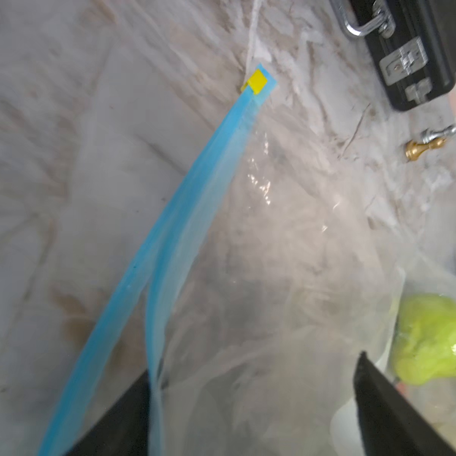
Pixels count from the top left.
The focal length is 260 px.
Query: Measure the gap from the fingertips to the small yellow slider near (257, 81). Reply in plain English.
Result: It measures 17.9cm.
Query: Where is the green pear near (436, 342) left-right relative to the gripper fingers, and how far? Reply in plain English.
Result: Around 15.3cm right.
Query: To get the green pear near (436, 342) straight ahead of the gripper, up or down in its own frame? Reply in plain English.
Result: Move down.
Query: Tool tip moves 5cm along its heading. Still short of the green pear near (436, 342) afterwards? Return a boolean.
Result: true
